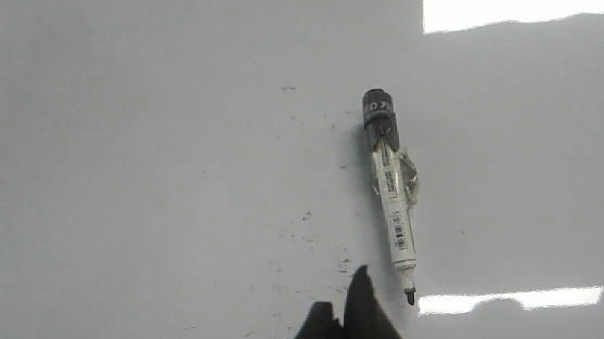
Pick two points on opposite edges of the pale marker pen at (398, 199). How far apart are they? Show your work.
Real span ~ 12.9 cm
Opposite edges: (380, 89), (414, 293)
Span in the image = sqrt((414 - 380)**2 + (293 - 89)**2) = 207 px
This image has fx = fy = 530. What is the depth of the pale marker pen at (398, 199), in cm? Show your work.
Depth = focal length * real span / span in the image = 530 * 12.9 / 207 = 33.0 cm
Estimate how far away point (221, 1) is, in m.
0.385
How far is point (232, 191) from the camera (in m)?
0.357
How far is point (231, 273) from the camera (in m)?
0.345
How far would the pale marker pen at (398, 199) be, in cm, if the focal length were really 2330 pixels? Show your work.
Depth = focal length * real span / span in the image = 2330 * 12.9 / 207 = 145.2 cm
